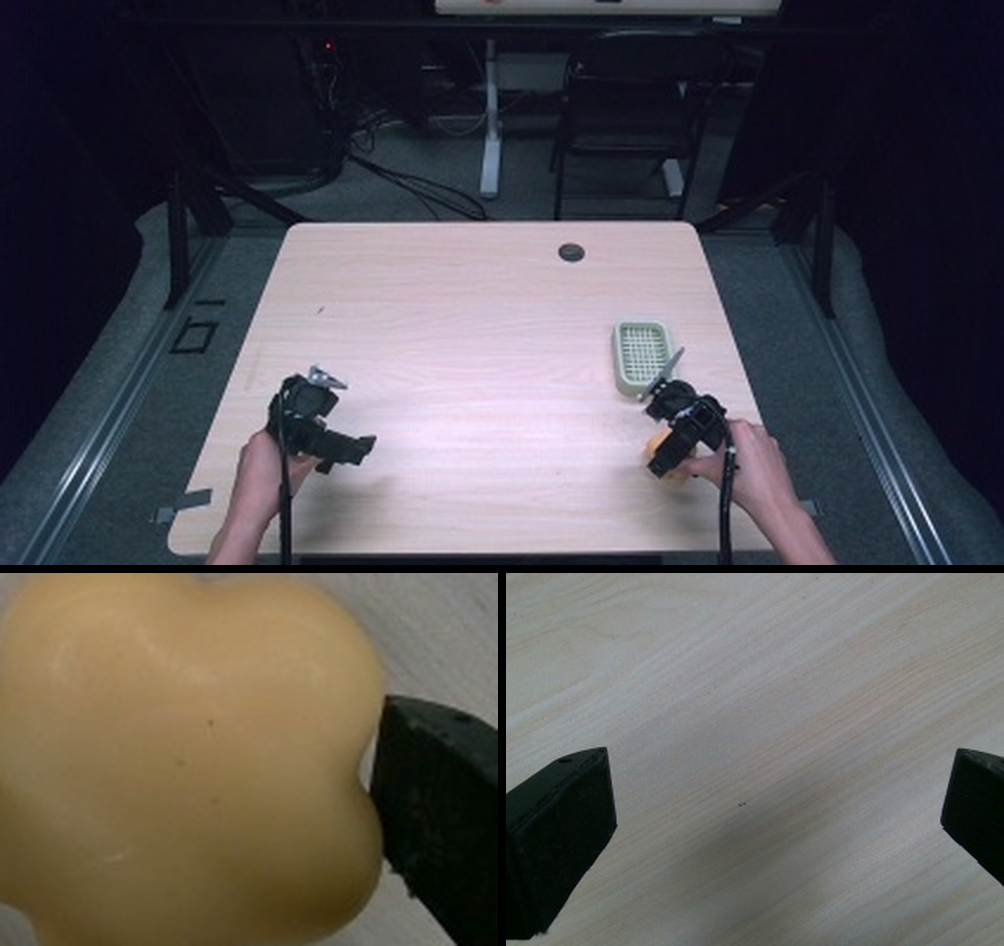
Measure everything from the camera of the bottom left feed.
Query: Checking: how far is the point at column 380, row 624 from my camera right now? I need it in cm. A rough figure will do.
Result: approx. 12 cm
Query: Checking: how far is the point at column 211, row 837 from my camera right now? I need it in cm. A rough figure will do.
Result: approx. 9 cm
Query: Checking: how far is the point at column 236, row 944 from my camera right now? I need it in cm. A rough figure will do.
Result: approx. 10 cm
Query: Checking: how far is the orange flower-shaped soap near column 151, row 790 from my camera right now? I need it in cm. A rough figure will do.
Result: approx. 9 cm
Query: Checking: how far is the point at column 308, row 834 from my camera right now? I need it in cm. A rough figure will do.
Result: approx. 9 cm
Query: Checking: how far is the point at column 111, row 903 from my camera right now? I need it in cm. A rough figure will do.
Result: approx. 9 cm
